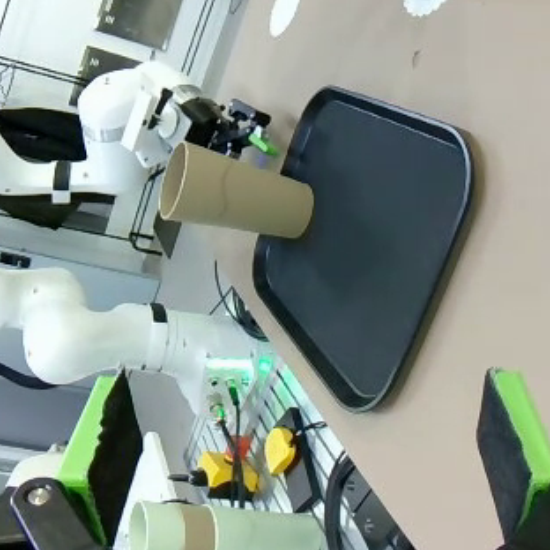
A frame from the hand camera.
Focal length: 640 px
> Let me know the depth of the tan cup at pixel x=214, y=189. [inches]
Maybe 25.6 inches.
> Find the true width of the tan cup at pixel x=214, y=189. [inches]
Maybe 2.7 inches.
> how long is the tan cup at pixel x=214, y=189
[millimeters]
around 167 millimeters
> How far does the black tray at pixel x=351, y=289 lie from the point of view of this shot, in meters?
The black tray at pixel x=351, y=289 sits about 0.612 meters away.
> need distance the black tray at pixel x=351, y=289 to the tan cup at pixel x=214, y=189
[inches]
It's about 6.8 inches.
